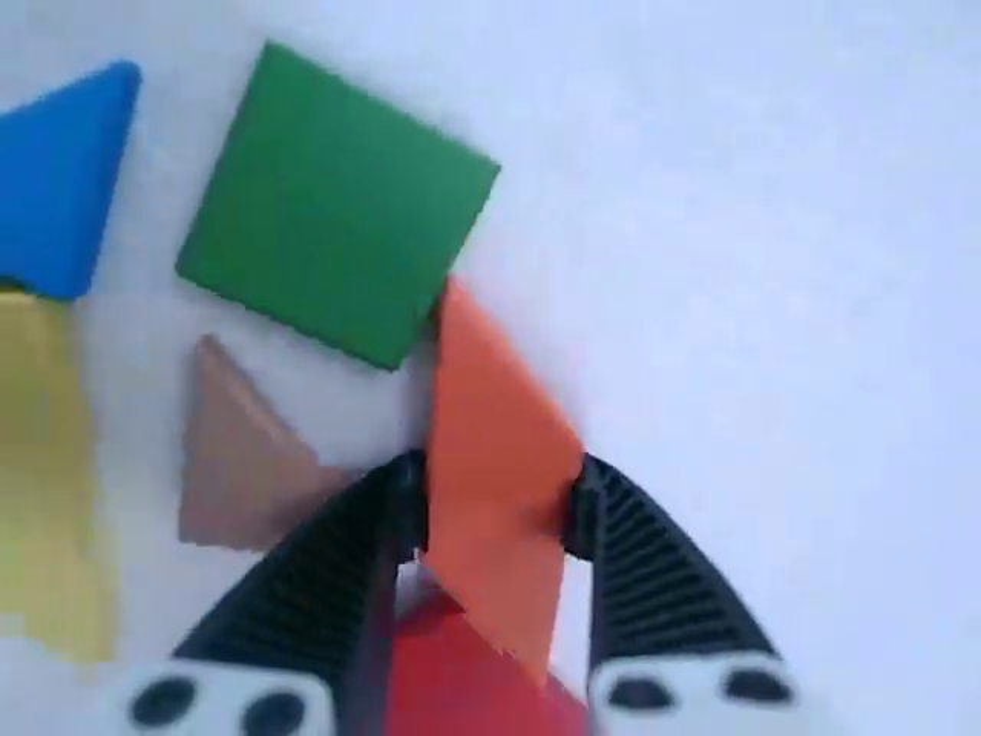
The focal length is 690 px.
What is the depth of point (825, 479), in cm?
12.4
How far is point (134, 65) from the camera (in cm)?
9.1
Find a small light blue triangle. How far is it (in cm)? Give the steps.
Pixel: (69, 170)
Edge pixels: (23, 287), (75, 82)
Span in the image = √((75 - 23)² + (287 - 82)²) = 211 px
Real span ≈ 2.8 cm
Depth = focal length × real span / span in the image = 690 × 2.8 / 211 = 9.2 cm
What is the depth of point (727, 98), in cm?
10.1
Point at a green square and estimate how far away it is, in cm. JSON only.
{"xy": [339, 230], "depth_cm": 9.6}
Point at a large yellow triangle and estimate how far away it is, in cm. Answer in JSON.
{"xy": [46, 462], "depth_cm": 10.2}
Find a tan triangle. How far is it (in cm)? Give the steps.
Pixel: (238, 462)
Edge pixels: (179, 518), (276, 412)
Span in the image = √((276 - 179)² + (518 - 412)²) = 144 px
Real span ≈ 2.3 cm
Depth = focal length × real span / span in the image = 690 × 2.3 / 144 = 11.0 cm
